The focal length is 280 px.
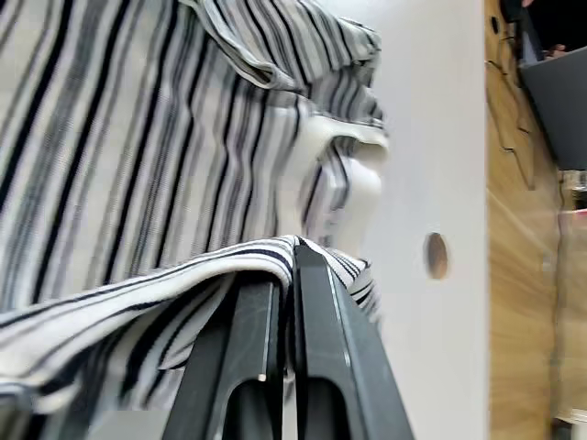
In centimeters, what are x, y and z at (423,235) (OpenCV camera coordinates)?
(12.3, -0.1, 26.1)

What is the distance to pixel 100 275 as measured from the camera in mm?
103

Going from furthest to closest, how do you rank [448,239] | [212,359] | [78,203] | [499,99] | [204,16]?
[499,99] > [448,239] > [204,16] > [78,203] > [212,359]

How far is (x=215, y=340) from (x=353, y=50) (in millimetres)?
198

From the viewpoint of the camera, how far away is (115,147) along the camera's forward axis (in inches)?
4.29

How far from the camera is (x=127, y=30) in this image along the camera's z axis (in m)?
0.116

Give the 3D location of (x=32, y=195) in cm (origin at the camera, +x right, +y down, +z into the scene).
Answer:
(-8.8, -1.4, 9.3)

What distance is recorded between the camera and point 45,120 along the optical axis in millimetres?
100

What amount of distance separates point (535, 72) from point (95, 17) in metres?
0.676

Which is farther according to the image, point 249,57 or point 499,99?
point 499,99

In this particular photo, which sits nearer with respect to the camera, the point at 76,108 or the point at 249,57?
the point at 76,108

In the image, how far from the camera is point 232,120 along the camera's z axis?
0.142m

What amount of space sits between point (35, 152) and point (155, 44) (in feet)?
0.222

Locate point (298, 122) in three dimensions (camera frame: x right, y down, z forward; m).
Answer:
(0.004, -0.066, 0.160)

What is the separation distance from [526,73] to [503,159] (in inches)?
8.59

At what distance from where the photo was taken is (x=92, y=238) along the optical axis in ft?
0.338

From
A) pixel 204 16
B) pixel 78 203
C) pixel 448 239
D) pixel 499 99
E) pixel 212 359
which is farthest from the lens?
pixel 499 99

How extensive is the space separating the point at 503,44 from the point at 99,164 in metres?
0.654

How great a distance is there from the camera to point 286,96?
0.526 feet

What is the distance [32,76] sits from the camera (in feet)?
0.320

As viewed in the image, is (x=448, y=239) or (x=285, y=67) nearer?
(x=285, y=67)

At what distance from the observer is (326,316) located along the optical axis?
0.062 m
